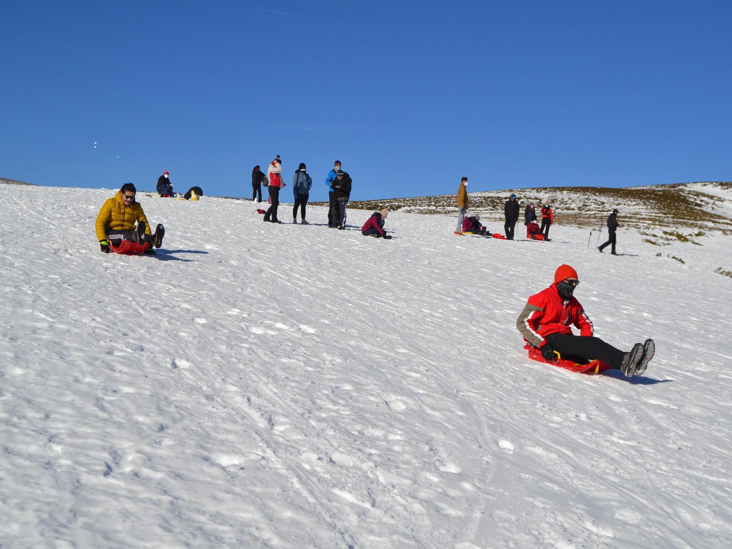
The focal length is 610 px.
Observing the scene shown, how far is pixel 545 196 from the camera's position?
79906 millimetres

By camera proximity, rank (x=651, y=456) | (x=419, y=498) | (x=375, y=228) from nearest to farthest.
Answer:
(x=419, y=498) → (x=651, y=456) → (x=375, y=228)

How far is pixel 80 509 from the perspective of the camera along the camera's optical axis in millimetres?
2855

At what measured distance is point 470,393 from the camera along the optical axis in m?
5.58

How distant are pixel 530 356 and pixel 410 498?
4.18 metres

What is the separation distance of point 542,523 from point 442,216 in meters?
41.3

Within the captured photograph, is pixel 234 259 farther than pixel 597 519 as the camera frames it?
Yes

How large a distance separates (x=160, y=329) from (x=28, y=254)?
4399mm

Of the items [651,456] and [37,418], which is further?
[651,456]

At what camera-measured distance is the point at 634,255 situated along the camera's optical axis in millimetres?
23172

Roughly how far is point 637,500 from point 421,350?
10.9ft

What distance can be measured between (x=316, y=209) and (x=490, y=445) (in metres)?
26.1

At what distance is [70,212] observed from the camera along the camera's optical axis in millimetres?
15813

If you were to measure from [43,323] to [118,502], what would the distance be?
342cm

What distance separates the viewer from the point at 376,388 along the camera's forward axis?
5.28 m

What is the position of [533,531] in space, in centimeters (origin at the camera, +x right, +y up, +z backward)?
(89, -138, -328)

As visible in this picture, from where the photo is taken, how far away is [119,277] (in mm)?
8461

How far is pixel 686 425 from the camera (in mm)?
5515

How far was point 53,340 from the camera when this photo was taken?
529 cm

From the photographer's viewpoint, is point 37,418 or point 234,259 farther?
point 234,259

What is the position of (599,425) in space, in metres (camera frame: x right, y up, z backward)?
(1.97, -1.28, -5.19)

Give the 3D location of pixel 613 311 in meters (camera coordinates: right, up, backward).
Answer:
(4.69, -0.70, -11.62)

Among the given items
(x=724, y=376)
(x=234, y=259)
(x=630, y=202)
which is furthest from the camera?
(x=630, y=202)
